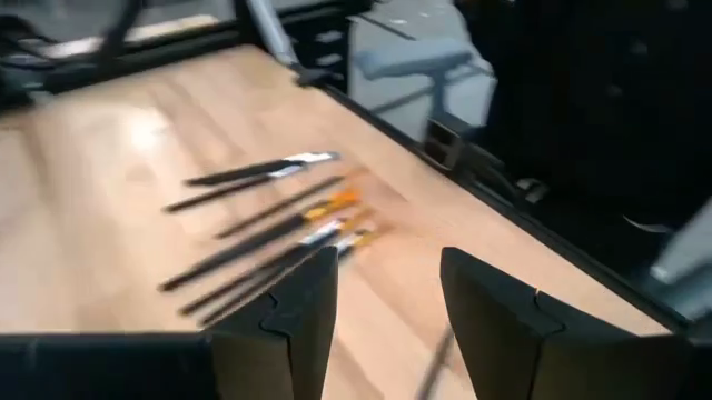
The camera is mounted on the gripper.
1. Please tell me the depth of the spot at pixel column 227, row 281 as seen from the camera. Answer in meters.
roughly 0.287 m
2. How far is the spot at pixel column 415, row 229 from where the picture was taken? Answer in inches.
roughly 13.0 in
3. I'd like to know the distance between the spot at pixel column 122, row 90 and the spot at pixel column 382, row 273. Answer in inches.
roughly 18.0 in
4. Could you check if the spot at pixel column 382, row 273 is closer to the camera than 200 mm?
no
